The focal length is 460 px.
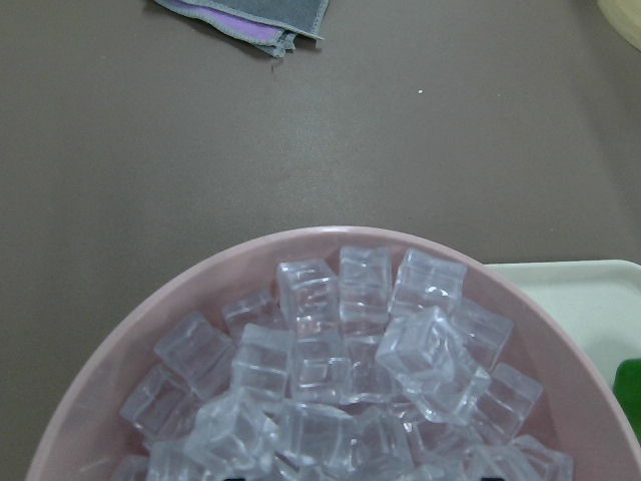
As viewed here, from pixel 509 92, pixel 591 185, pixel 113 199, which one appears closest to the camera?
pixel 113 199

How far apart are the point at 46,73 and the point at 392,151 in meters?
0.240

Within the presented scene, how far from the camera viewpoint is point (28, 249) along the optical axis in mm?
263

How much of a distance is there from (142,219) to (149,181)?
1.04 inches

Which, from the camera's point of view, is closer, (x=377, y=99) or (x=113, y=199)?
(x=113, y=199)

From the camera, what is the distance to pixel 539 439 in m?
0.191

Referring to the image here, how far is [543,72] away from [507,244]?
0.163 metres

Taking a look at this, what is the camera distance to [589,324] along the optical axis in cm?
28.6

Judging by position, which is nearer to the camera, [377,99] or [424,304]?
[424,304]

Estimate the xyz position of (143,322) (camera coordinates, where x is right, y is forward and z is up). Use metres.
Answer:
(-0.062, 0.160, -0.029)

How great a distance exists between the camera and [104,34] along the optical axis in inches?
12.99

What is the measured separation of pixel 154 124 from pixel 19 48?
0.367ft

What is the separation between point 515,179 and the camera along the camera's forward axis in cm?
32.7

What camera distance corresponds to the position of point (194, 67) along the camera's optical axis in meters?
0.328

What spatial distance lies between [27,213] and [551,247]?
1.077 feet

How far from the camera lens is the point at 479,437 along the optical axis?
18.6cm

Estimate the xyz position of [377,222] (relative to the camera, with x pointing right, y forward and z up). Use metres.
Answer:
(0.036, 0.299, 0.010)

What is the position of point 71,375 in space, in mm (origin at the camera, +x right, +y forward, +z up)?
(-130, 240, -71)

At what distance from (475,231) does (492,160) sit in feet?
0.198

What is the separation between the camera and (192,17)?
1.122ft

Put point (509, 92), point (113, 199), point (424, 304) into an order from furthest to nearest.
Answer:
1. point (509, 92)
2. point (113, 199)
3. point (424, 304)

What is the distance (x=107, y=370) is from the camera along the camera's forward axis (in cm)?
15.5

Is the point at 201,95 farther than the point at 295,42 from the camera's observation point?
No
